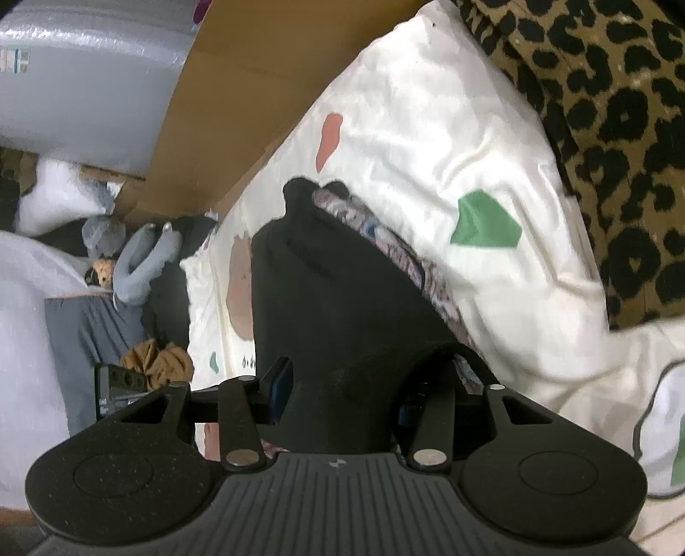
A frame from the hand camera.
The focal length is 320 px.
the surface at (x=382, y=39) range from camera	10.7 inches
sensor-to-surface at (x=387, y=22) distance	11.1 inches
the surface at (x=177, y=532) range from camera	1.3 inches
